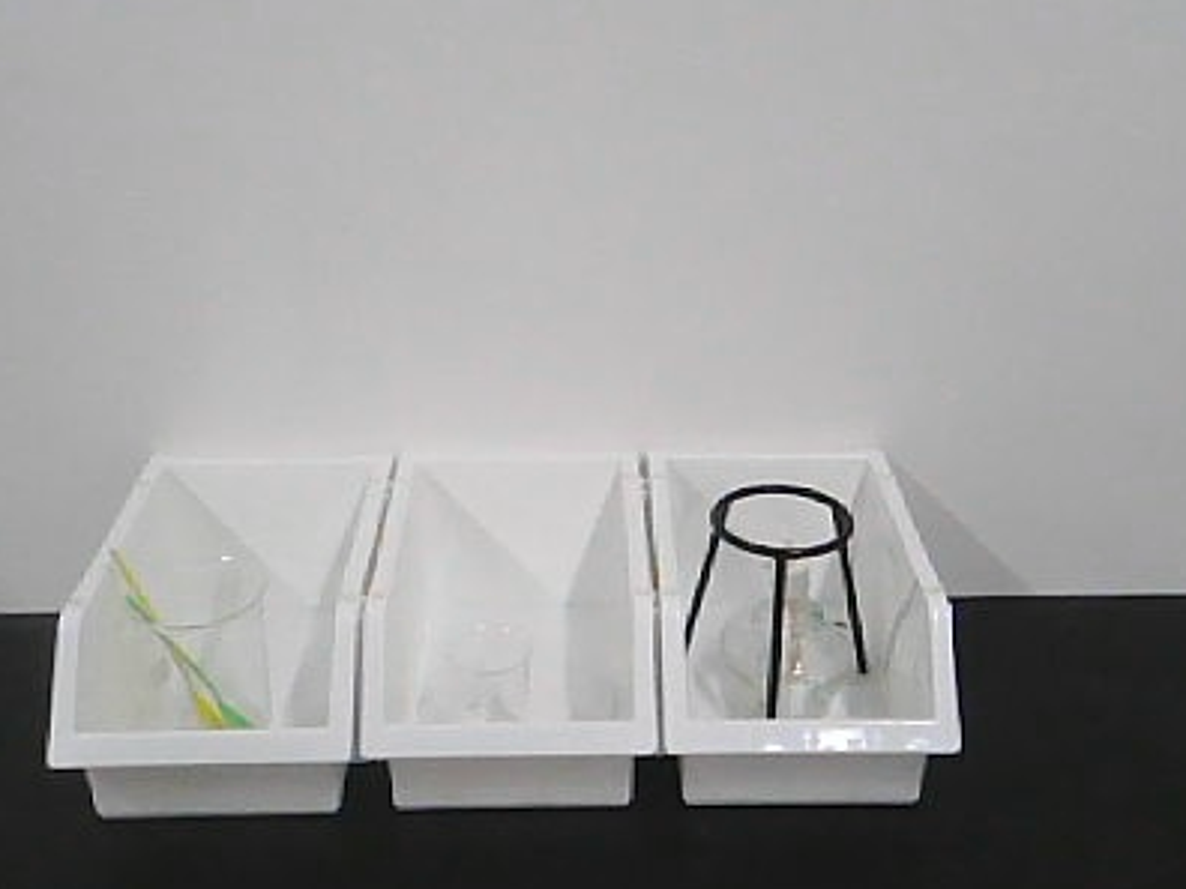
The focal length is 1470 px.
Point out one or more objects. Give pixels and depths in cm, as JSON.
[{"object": "yellow green stirring rod", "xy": [214, 704], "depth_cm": 86.0}, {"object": "small clear glass beaker", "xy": [495, 657], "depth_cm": 92.0}, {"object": "large clear glass beaker", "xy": [208, 618], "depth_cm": 95.7}]
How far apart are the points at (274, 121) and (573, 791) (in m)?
0.420
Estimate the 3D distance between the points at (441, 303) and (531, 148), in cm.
11.0
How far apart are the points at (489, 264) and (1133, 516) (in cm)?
46.0
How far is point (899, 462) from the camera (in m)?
0.950
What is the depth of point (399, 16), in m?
0.837
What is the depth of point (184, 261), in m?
0.891
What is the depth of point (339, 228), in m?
0.883
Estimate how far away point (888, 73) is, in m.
0.857
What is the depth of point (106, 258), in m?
0.894
